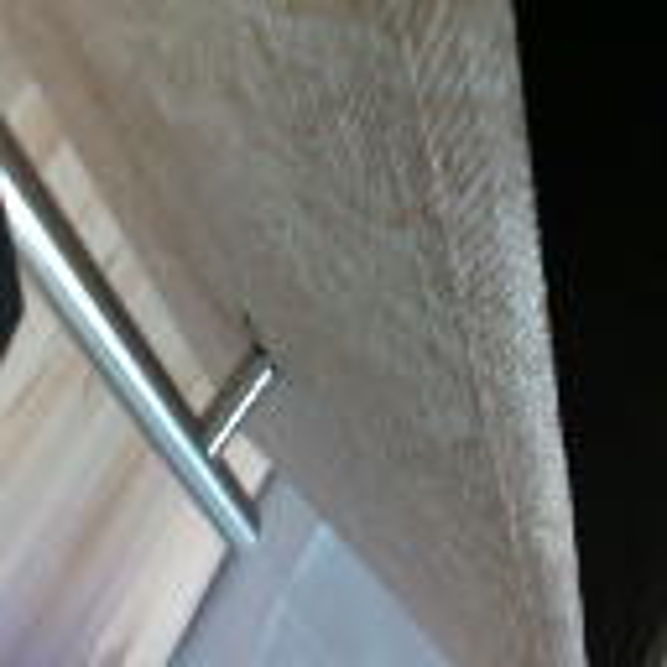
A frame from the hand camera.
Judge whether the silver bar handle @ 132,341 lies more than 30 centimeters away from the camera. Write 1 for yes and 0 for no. 0
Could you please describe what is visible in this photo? A tan, textured panel with a silver bar handle runs diagonally through the view, with a very dark area along the right side. Behind the handle on the left is a surface with a light wood-grain pattern. Smooth greyish surfaces are visible near the bottom.
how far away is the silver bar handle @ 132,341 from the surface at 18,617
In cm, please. 44.3
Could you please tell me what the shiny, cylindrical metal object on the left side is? It is a silver bar handle attached to a tan, textured panel.
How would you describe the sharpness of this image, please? Soft and rather blurry.
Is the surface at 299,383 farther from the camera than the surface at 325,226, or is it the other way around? surface at 299,383
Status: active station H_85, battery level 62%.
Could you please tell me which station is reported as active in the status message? The active station is H_85.
